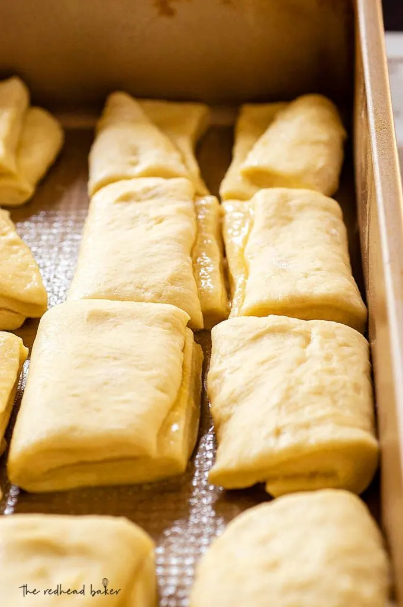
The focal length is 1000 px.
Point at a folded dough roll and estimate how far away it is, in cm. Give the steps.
Pixel: (107, 396)
Endpoints: (29, 489), (181, 310)
Apparent size = √((181 - 29)² + (489 - 310)²) = 235 px
Physical size ≈ 7.0 cm
Depth = focal length · physical size / apparent size = 1000 · 7.0 / 235 = 29.8 cm
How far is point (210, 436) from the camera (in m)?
0.313
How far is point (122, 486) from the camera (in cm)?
30.0
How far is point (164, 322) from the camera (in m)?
0.318
